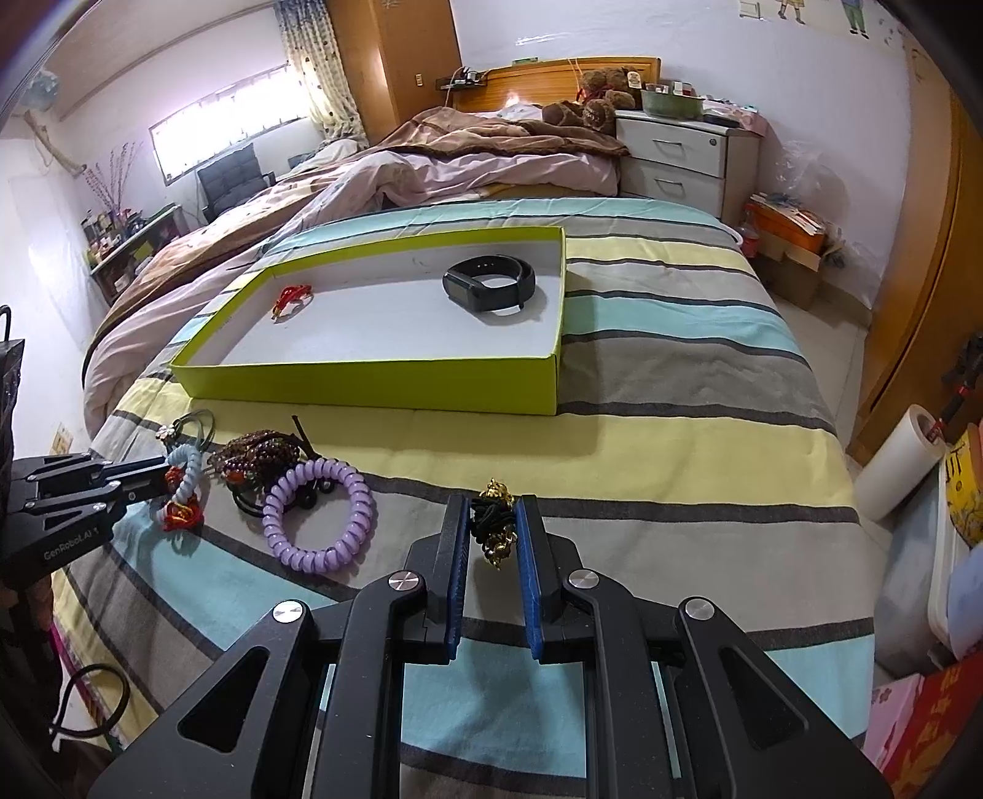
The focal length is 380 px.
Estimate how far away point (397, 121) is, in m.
1.820
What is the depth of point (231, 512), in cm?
15.8
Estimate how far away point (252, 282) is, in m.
0.291
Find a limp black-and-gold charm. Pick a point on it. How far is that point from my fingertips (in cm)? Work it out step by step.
Where the fingertips would meet: at (491, 517), depth ≈ 12.9 cm
Limp black-and-gold charm: at (495, 523), depth ≈ 12.0 cm
Ahead = object depth - fingertip depth = 12.0 - 12.9 = -0.9 cm
Right of the fingertips ≈ 0.1 cm
Down from the fingertips ≈ 0.0 cm
Total distance = √(ahead² + right² + down²) = √((-0.9)² + 0.1² + 0.0²) = 0.9 cm
